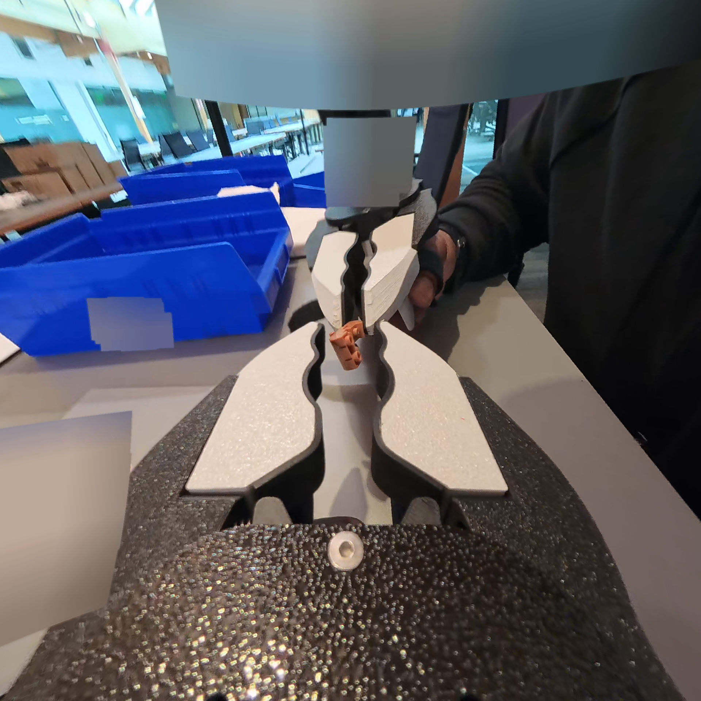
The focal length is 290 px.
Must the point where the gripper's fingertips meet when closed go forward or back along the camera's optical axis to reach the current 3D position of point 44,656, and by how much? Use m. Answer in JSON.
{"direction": "back", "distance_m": 0.102}

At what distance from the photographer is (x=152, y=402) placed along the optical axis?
0.25 meters

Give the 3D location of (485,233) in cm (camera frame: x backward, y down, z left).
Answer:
(-33.2, -13.2, -15.2)

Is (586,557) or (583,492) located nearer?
(586,557)

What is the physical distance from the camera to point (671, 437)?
180 millimetres

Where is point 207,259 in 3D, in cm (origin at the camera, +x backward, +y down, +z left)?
(-25.4, -7.9, 12.3)

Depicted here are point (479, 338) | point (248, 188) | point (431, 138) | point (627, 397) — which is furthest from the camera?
point (431, 138)

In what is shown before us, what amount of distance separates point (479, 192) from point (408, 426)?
0.37m

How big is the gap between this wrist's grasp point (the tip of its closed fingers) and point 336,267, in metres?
0.05

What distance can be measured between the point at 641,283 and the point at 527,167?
0.20 m

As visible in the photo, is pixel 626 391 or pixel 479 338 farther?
pixel 479 338

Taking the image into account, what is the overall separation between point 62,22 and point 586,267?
7.60 meters

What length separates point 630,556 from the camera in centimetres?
14.2

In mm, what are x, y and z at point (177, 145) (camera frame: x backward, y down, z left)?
(-3901, -2714, 2288)

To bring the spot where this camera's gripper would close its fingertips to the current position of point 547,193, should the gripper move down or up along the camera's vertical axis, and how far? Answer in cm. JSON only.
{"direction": "up", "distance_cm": 16.0}

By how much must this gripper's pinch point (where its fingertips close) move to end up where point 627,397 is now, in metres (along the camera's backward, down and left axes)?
(-0.065, 0.044, -0.197)

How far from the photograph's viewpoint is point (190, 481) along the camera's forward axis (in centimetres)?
6.3

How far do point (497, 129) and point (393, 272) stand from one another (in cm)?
85.3

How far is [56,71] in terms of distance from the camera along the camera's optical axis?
447.5cm

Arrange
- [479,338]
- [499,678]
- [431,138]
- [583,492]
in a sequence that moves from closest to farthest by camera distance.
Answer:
1. [499,678]
2. [583,492]
3. [479,338]
4. [431,138]

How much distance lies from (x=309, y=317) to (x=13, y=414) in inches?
10.86

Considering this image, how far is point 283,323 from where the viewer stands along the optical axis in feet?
1.09

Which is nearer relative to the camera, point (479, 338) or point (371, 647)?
point (371, 647)

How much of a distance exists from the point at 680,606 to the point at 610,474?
5.9cm

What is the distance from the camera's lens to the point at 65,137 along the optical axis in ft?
15.09

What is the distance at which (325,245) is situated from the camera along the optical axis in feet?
0.66

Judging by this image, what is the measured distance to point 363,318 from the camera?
0.15m
